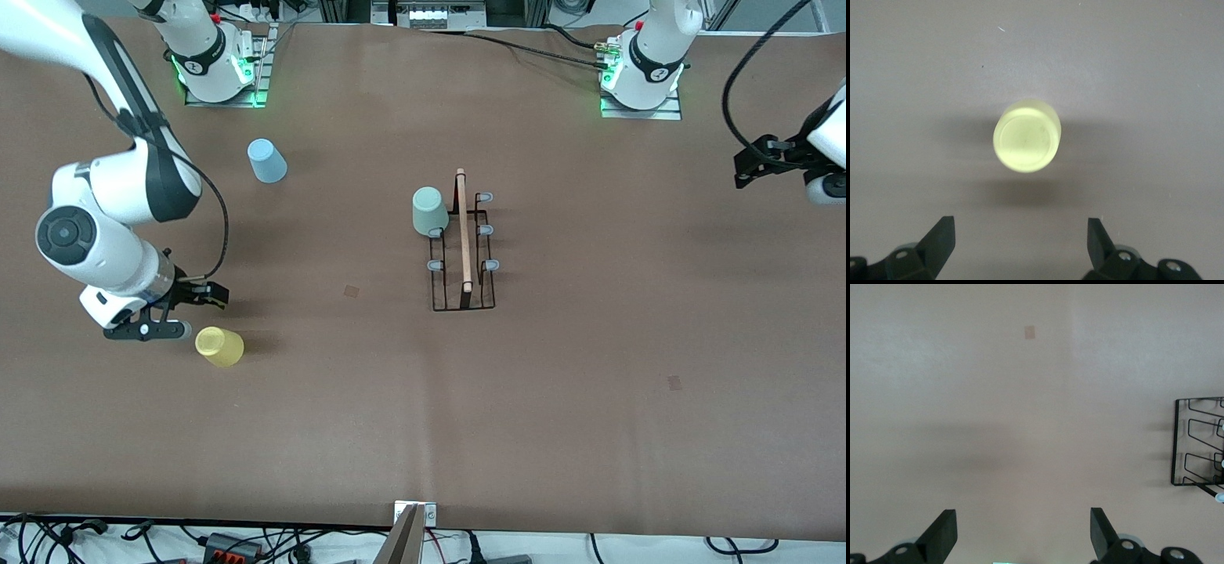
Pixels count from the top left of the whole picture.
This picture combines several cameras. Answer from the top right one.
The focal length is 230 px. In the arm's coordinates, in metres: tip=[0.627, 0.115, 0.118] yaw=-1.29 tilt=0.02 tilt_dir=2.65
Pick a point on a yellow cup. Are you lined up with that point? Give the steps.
Yellow cup: at (1026, 137)
Going straight down, the gripper lands at: (1030, 176)
Error right in the picture ≈ 0.001 m
Error up in the picture ≈ 0.059 m
Picture right, in the arm's axes = (cos(yaw), sin(yaw)) = (cos(-1.29), sin(-1.29)) = (0.277, -0.961)
Picture up, in the arm's axes = (-sin(yaw), cos(yaw)) = (0.961, 0.277)
Move = error right * picture right + error up * picture up = 0.001 * (0.277, -0.961) + 0.059 * (0.961, 0.277) = (0.057, 0.015) m
Target = tip + move = (0.627, 0.115) + (0.057, 0.015) = (0.684, 0.130) m
Distance to move = sqrt(0.057^2 + 0.015^2) = 0.059 m
Lined up (within 0.02 m)? 0.059 >= 0.02, so no
